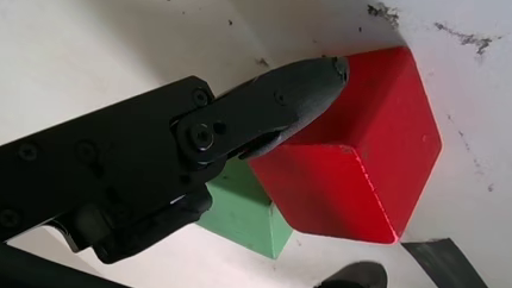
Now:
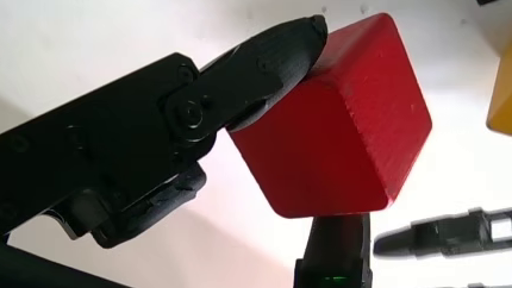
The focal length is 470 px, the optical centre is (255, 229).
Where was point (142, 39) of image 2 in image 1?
[177, 247]
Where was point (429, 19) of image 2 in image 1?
out of view
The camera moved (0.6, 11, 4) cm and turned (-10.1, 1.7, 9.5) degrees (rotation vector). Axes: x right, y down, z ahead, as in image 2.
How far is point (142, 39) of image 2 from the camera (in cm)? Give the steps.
Same point in image 1: (177, 247)
Lens distortion: small
With the camera's turn undone = (177, 247) rotated by (10.1, -1.7, -9.5) degrees = (159, 178)
Parallax in y = 178 − 39 = 139 px
Pixels from centre = 178 − 229 = -51 px
Depth = (focal length × move down − pixels from centre × move ahead) / parallax = (470 × 11 − (-51) × 4) / 139 = (5170 − (-204)) / 139 = 5374 / 139 = 38.7 cm
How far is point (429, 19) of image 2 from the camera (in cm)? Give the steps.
Same point in image 1: out of view, so can't triangulate
Depth by eye ≈ 26.7 cm
